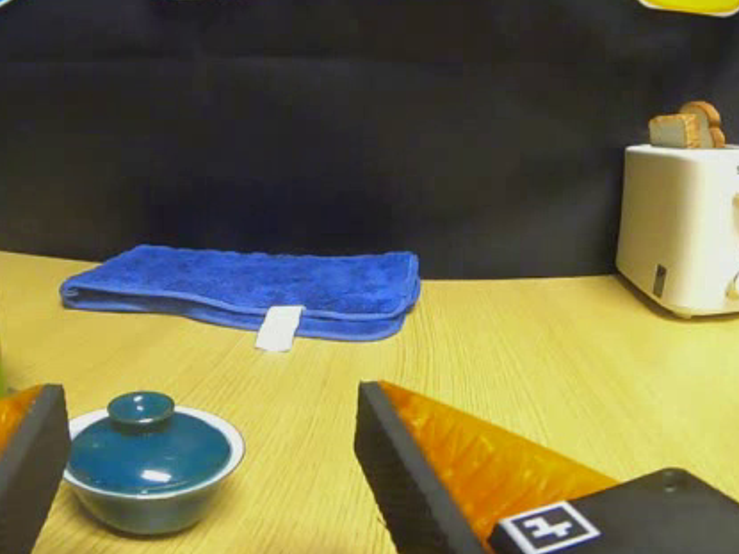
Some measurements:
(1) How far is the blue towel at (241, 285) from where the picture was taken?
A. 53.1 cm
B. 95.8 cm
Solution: A
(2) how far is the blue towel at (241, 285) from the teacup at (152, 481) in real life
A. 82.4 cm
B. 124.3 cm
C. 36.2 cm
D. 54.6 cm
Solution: C
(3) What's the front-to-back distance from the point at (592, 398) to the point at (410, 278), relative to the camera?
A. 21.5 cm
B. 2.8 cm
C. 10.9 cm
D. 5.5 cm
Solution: A
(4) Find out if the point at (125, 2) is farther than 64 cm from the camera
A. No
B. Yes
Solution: A
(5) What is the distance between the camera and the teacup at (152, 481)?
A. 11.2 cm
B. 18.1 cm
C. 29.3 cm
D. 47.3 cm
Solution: B
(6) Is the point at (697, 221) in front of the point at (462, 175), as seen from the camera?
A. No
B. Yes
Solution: B
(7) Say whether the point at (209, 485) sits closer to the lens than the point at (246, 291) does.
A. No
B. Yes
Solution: B
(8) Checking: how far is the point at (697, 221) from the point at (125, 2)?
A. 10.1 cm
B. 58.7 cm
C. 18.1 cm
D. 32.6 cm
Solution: B
